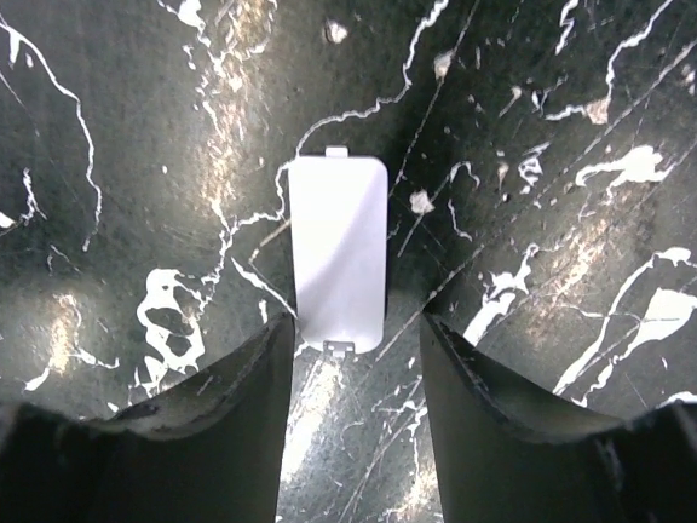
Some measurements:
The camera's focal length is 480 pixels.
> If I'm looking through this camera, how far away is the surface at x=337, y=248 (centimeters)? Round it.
14 cm
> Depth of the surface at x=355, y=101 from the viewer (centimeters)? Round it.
12 cm
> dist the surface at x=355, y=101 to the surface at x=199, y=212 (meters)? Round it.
0.06 m
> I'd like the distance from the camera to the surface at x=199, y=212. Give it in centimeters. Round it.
14 cm
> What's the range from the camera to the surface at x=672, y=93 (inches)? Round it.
4 in
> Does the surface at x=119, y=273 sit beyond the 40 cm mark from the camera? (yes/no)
no
